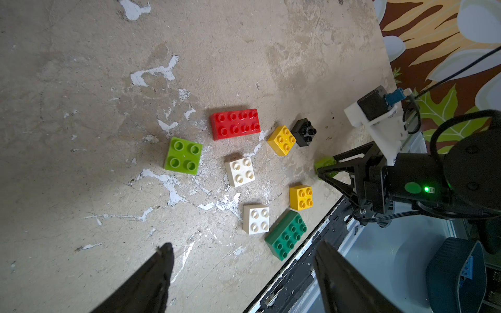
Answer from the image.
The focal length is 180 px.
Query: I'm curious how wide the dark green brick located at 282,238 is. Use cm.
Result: 3.7
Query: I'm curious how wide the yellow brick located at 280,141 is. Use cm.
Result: 3.7
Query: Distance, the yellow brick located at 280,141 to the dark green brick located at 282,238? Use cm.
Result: 13.4
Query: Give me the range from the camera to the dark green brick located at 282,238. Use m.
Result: 0.260
